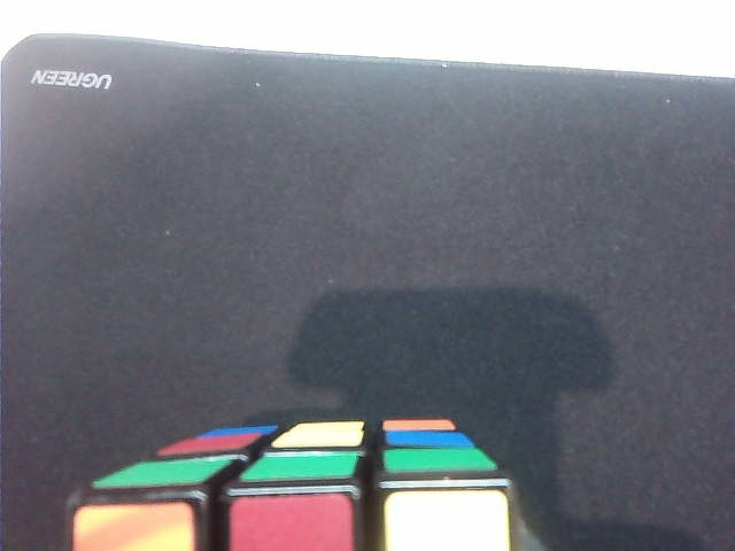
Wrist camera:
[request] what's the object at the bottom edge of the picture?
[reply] A Rubik's cube
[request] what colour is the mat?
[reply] Black or dark grey
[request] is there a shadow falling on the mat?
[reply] Yes, there's a dark shadow on the mat.
[request] How far is pixel (x=644, y=176) beyond pixel (x=679, y=464) as seen from the camera?
[reply] 1.0 inches
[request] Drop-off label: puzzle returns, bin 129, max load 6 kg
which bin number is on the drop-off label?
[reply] Bin 129
[request] Give me the depth of the cube at (x=292, y=494).
[reply] 2.7 inches
